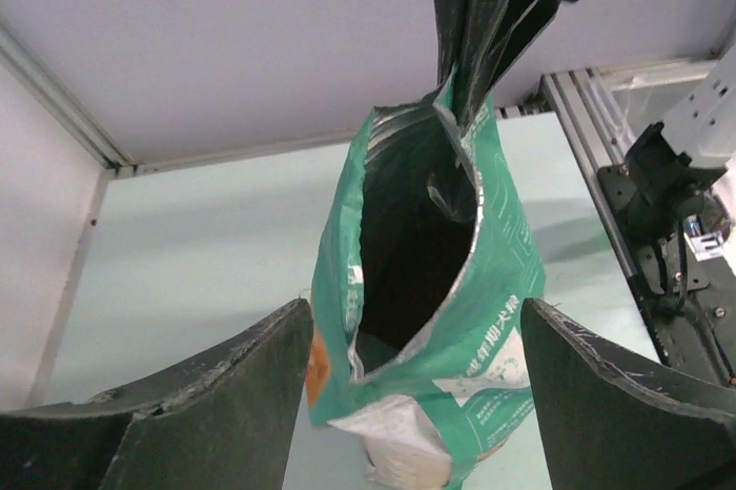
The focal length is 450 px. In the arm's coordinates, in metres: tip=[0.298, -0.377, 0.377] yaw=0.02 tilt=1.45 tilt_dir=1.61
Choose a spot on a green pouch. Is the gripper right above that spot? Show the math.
Green pouch: at (429, 272)
Going straight down, the gripper lands at: (421, 347)
Gap right in the picture ≈ 0.000 m
Gap up in the picture ≈ 0.063 m
Picture right, in the arm's axes = (cos(yaw), sin(yaw)) = (cos(0.02), sin(0.02)) = (1.000, 0.020)
Picture up, in the arm's axes = (-sin(yaw), cos(yaw)) = (-0.020, 1.000)
Move = gap right * picture right + gap up * picture up = 0.000 * (1.000, 0.020) + 0.063 * (-0.020, 1.000) = (-0.001, 0.063) m
Target = tip + move = (0.298, -0.377) + (-0.001, 0.063) = (0.297, -0.314) m
Distance to move = sqrt((-0.001)^2 + 0.063^2) = 0.063 m
Lined up (within 0.02 m)? 0.063 >= 0.02, so no
